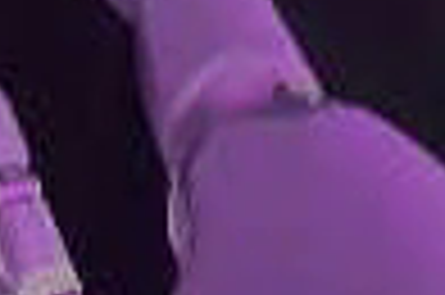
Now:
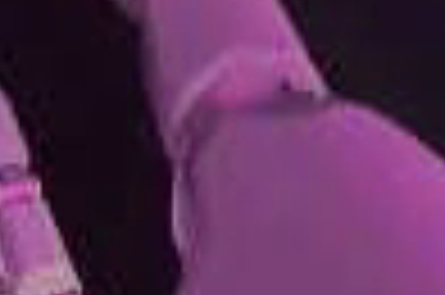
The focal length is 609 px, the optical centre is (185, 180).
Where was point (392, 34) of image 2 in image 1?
[361, 24]
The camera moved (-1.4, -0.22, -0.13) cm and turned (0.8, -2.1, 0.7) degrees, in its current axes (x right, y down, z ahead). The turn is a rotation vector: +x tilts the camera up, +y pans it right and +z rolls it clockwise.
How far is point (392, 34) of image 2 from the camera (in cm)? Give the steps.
In image 1: (361, 24)
Lens distortion: too large to triangulate
Estimated depth ≈ 69.4 cm
